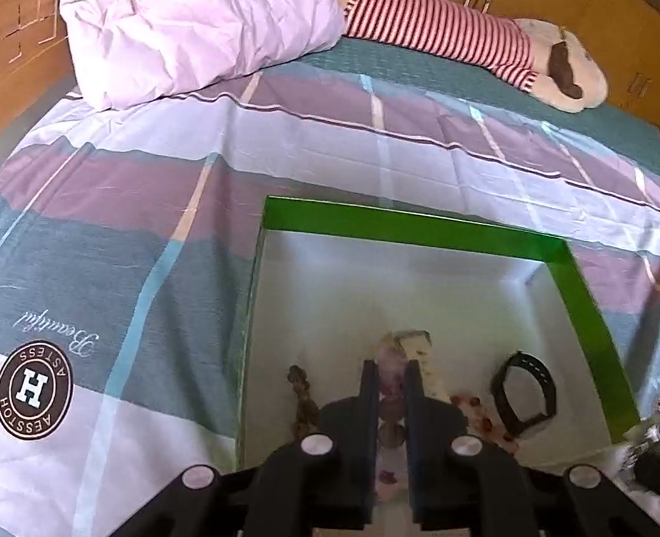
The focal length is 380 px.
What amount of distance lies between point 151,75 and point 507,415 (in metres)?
0.592

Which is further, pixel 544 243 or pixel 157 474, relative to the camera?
pixel 544 243

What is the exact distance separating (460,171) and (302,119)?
0.763 feet

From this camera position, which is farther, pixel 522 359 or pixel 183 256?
pixel 183 256

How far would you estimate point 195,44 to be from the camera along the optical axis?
0.482 meters

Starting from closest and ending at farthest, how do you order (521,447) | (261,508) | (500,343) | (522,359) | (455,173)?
(261,508) → (521,447) → (522,359) → (500,343) → (455,173)

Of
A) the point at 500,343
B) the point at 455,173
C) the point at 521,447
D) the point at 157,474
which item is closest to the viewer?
the point at 157,474

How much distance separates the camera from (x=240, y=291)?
1.028ft

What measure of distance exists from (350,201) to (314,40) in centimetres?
43.8

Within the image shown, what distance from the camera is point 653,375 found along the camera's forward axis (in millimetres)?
310

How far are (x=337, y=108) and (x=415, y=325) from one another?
378mm

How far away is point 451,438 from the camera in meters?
0.081

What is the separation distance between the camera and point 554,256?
0.330 metres

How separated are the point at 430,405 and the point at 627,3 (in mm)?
1581

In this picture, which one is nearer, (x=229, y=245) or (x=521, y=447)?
(x=521, y=447)

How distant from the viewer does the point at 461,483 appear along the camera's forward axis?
0.221 feet

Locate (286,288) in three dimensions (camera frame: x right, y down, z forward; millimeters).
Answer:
(-37, 17, 321)

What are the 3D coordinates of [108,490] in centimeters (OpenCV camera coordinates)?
(-15.5, 14.3, 19.3)

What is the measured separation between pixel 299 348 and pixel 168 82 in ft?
1.438

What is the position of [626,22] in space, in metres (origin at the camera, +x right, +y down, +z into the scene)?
(1.025, -0.922, 0.859)

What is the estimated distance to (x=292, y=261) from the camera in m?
0.336

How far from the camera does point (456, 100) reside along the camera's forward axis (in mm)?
650

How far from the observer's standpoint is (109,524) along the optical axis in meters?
0.178
